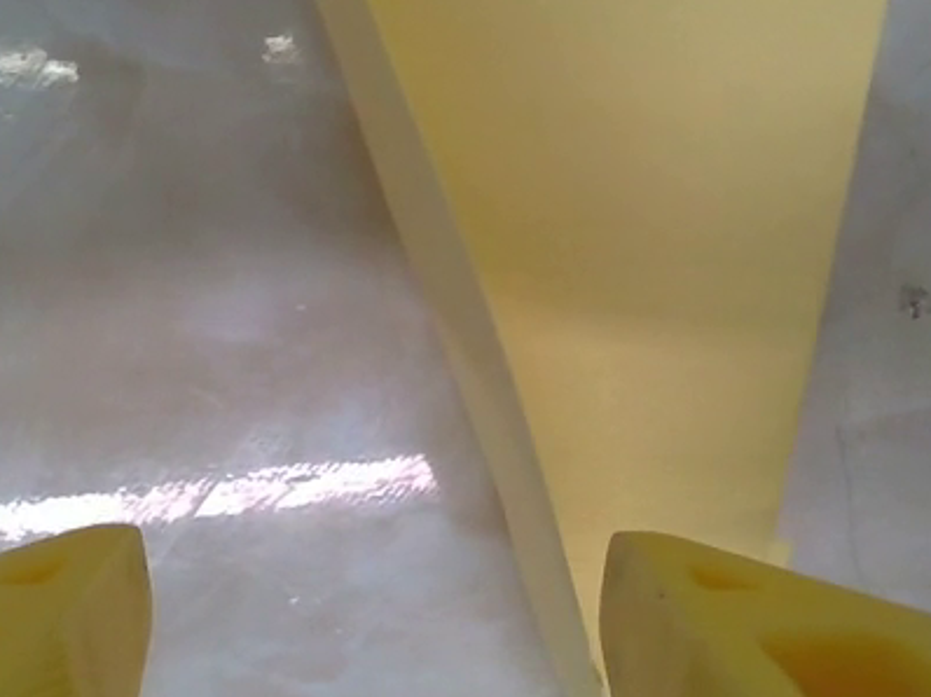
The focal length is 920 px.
Could you estimate how far the yellow sheet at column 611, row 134 is from the fingertips of the gripper?

0.080 m

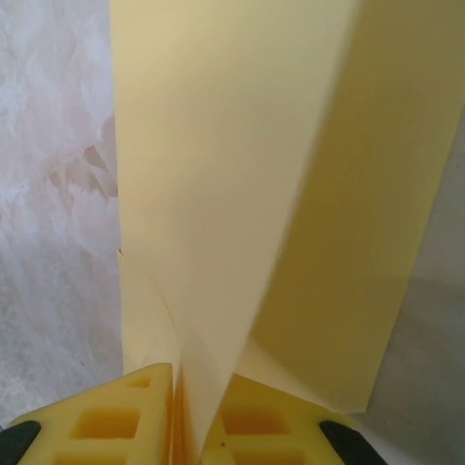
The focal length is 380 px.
Could you estimate how far the yellow paper at column 286, row 126 is from the fingertips of the gripper?

0.063 m

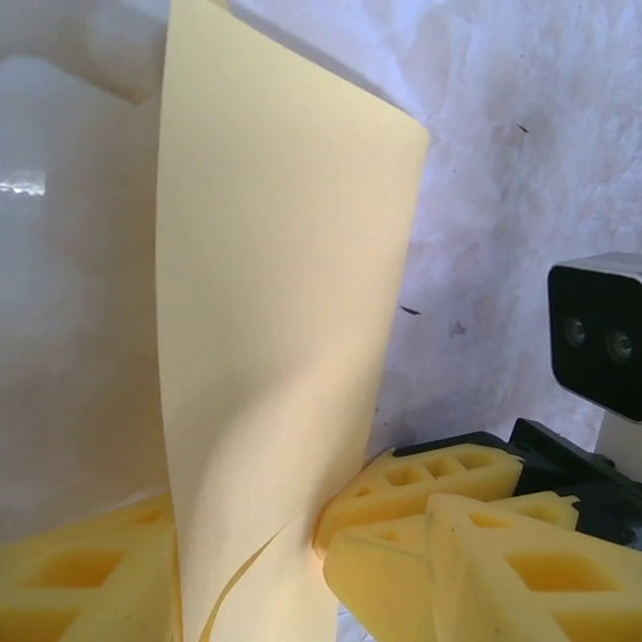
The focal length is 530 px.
Could you estimate how far the yellow paper at column 289, row 170 is from the fingertips of the gripper?

0.066 m

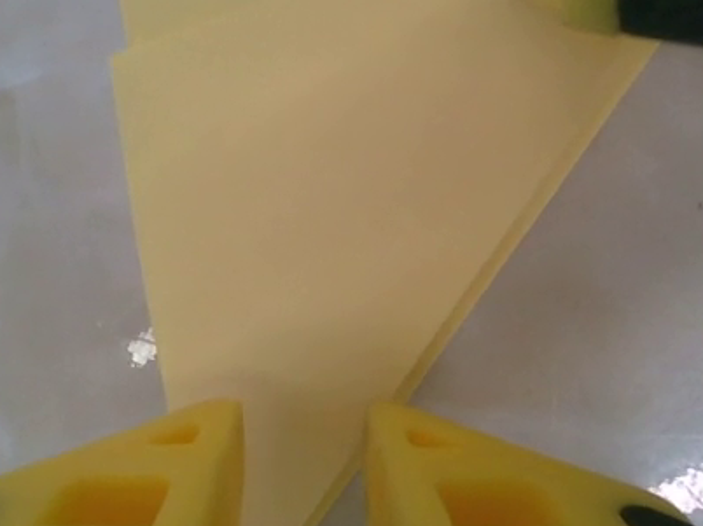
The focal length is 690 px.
Could you estimate how far the yellow sheet at column 354, row 121 is from the fingertips of the gripper?

0.047 m

